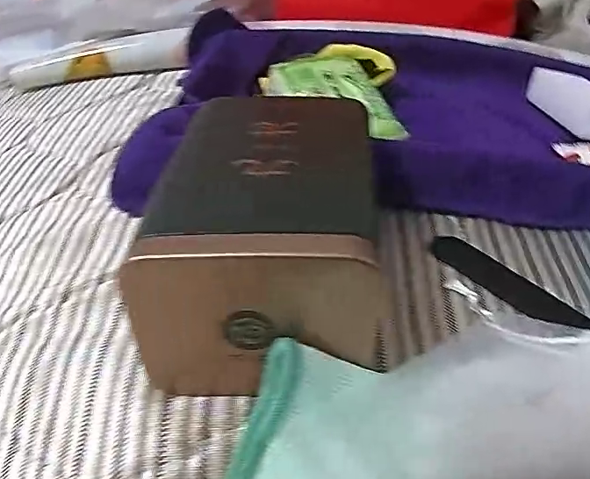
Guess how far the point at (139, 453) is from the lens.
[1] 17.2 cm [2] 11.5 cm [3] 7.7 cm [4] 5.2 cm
1
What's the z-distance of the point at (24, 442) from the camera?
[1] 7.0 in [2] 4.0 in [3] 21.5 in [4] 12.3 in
1
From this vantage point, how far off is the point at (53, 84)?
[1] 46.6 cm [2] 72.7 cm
1
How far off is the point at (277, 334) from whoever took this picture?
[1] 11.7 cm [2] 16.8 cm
2
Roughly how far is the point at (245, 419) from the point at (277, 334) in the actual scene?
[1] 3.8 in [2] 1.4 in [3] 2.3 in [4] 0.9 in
2
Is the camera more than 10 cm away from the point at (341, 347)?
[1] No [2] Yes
2
